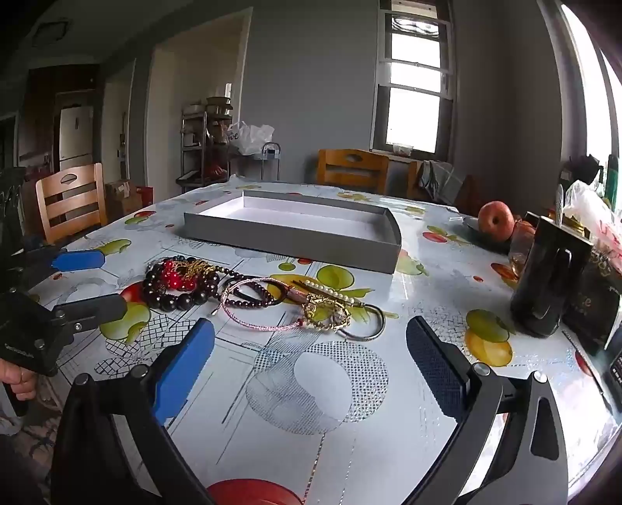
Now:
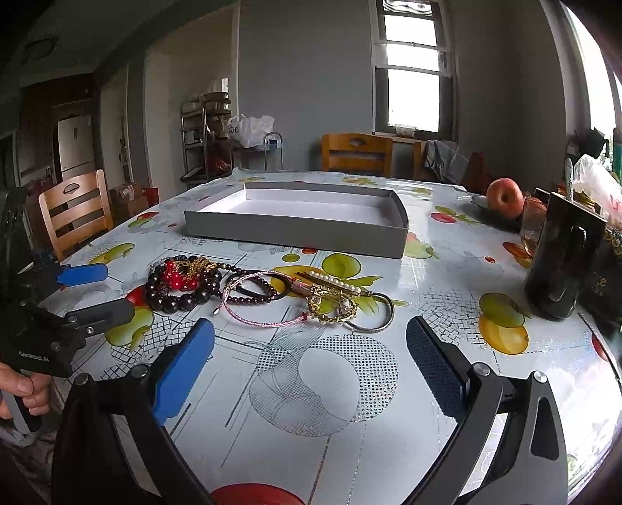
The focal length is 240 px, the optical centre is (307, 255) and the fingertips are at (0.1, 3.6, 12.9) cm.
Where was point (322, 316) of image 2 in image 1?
[317, 323]
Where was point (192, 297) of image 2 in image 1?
[190, 297]
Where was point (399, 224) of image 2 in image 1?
[393, 241]
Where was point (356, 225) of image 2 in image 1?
[351, 239]
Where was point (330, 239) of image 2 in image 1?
[325, 250]
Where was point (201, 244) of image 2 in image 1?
[198, 246]
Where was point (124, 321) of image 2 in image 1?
[116, 317]
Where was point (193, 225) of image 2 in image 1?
[191, 227]
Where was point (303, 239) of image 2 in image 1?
[299, 249]
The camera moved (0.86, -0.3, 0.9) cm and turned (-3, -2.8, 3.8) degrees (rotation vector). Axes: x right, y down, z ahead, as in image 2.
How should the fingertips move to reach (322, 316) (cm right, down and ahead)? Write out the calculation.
In image 1: (317, 323)
Lens distortion: small
Without the rotation = (317, 323) rotated by (3, 2.8, -3.8) degrees = (333, 309)
Shift in x = 333 - 322 = 11 px
Pixels from centre = 333 - 307 = 26 px
Depth = (focal length * move right - pixels from centre * move ahead) / shift = (240 * 0.86 - 26 * 0.9) / 11 = (206.4 - 23.4) / 11 = 183 / 11 = 16.6 cm
Right of the camera = (x - centre x) * depth / focal length = (322 - 307) * 16.6 / 240 = 1.0 cm
Down from the camera = (y - centre y) * depth / focal length = (316 - 255) * 16.6 / 240 = 4.2 cm
From the fingertips = (right, down, depth) - fingertips = (1.0, 4.2, 16.6) - (0.1, 3.6, 12.9) = (0.9, 0.6, 3.7) cm
Is that point where the fingertips would close? no
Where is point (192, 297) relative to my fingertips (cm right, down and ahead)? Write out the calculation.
In image 1: (190, 297)
Lens distortion: large, but it has little effect on this depth
Without the rotation = (190, 297) rotated by (3, 2.8, -3.8) degrees = (208, 290)
Shift in x = 208 - 192 = 16 px
Pixels from centre = 208 - 307 = -99 px
Depth = (focal length * move right - pixels from centre * move ahead) / shift = (240 * 0.86 - (-99) * 0.9) / 16 = (206.4 - (-89.1)) / 16 = 295.5 / 16 = 18.5 cm
Right of the camera ~ -9.9 cm
Down from the camera ~ 3.6 cm
From the fingertips = (right, down, depth) - fingertips = (-9.9, 3.6, 18.5) - (0.1, 3.6, 12.9) = (-10.0, 0.0, 5.6) cm
Is that point where the fingertips would close? no
